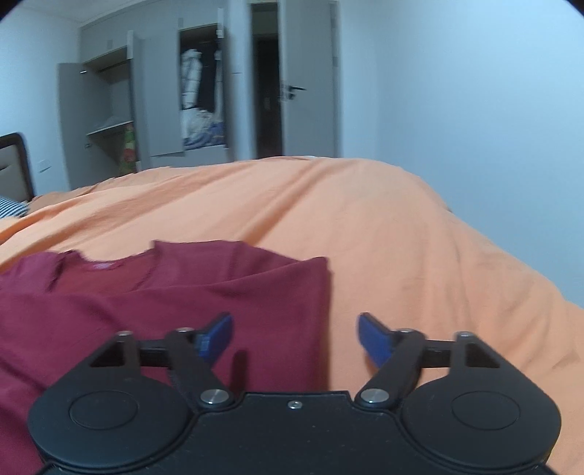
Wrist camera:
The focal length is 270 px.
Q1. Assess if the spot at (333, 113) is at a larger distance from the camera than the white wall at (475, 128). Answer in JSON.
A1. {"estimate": true}

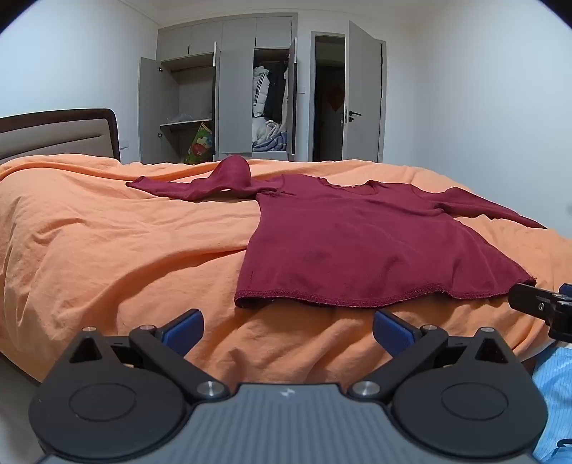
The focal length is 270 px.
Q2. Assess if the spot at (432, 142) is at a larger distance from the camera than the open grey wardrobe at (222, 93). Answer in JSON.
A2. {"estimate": false}

